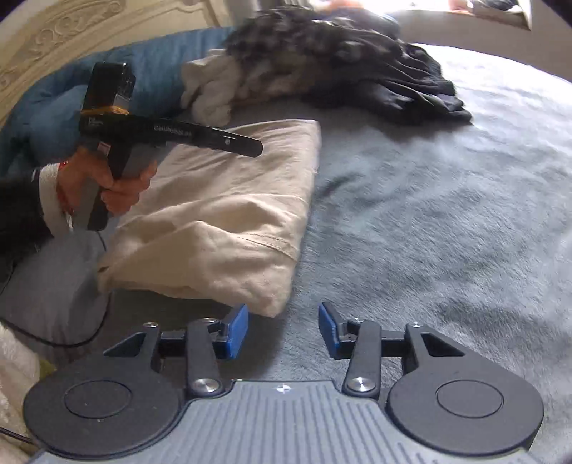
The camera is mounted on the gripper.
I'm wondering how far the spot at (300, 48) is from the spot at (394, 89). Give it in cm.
23.1
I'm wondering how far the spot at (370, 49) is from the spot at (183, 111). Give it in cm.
55.0
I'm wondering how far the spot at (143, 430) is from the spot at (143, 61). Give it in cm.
91.5
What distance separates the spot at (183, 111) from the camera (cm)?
67.5
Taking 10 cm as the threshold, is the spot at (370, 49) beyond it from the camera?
yes
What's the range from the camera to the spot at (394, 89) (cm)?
35.1
